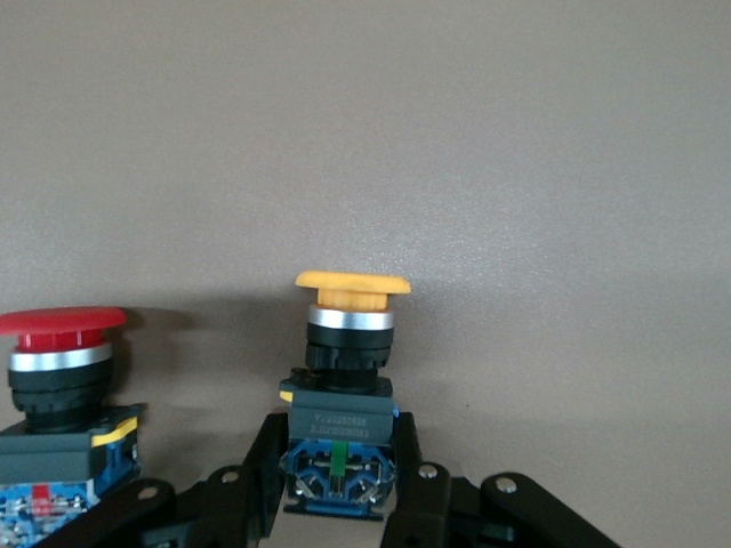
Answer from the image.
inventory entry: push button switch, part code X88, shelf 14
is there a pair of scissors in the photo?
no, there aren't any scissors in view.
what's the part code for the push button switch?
the part code is X88.
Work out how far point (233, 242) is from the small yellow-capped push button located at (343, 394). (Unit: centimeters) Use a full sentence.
The vector from point (233, 242) to the small yellow-capped push button located at (343, 394) has a length of 7.2 cm.
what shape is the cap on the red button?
a wide, rounded mushroom shape
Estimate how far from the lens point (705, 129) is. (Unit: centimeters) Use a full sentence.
The distance from the camera to point (705, 129) is 17.6 cm.
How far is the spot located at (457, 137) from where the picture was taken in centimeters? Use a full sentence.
The depth at the spot located at (457, 137) is 17.3 cm.
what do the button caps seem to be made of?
plastic
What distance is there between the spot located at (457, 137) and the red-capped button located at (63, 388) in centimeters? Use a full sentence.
The direct distance between the spot located at (457, 137) and the red-capped button located at (63, 388) works out to 16.6 cm.
